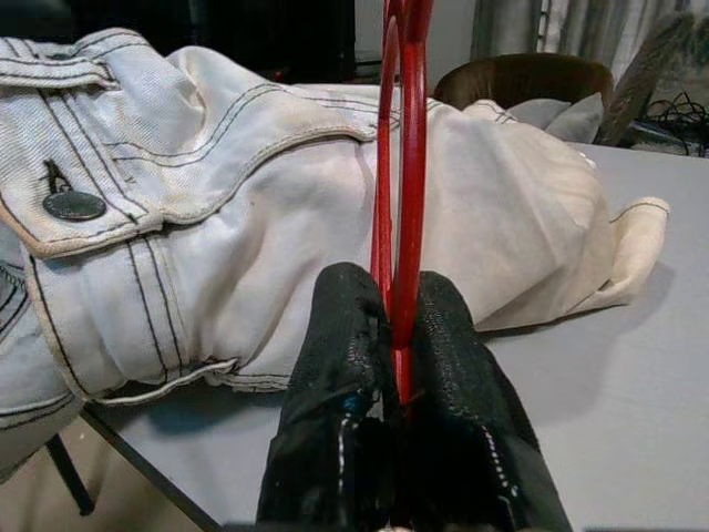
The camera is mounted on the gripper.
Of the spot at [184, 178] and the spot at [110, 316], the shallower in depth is the spot at [110, 316].
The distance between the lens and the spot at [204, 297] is 15.8 cm.
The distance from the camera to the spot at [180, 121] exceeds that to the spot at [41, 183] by 4.0 cm.
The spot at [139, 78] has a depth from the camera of 18.4 cm.
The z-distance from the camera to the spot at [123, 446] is 20.4 cm.
